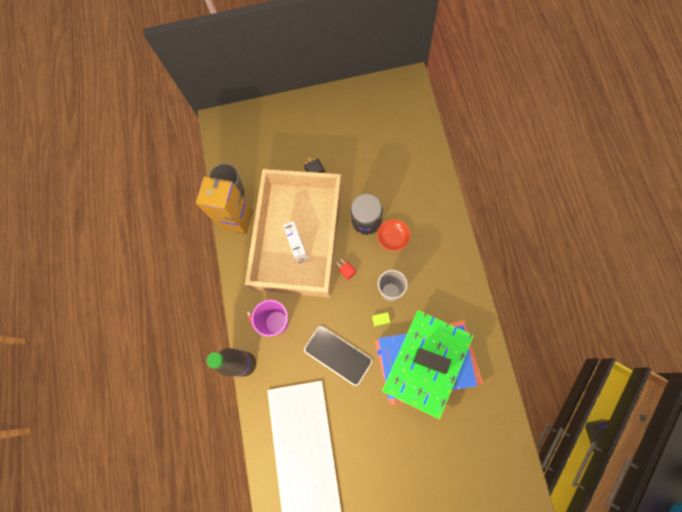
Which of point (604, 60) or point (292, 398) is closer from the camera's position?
point (292, 398)

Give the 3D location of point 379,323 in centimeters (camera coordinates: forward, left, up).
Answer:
(114.0, -9.4, -16.4)

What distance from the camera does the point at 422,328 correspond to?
1.094 m

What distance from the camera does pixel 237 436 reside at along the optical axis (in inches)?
75.61

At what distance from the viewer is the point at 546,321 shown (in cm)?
195.9

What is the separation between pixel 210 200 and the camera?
3.470 feet

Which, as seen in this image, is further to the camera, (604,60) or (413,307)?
(604,60)

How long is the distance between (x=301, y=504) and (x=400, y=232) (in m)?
0.679

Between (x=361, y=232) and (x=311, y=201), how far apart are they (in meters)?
0.160

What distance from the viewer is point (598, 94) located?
2.204m

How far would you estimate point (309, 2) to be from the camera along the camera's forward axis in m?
1.050

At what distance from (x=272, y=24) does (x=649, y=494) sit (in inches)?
61.89

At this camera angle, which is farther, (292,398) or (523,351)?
(523,351)

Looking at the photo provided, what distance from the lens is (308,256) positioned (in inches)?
47.67

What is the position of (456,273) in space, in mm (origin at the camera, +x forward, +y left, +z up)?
(1179, -288, -44)

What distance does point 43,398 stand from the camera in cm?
200.8

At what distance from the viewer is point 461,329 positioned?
3.619 ft

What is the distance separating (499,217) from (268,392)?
1.391m

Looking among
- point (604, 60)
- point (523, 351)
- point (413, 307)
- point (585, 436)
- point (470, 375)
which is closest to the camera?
point (470, 375)

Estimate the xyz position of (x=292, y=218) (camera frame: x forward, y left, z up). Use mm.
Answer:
(1239, 126, 97)

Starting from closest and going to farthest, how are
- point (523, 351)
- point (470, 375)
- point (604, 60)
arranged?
1. point (470, 375)
2. point (523, 351)
3. point (604, 60)

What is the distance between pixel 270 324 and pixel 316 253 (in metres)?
0.212

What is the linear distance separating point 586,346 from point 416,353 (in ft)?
3.979
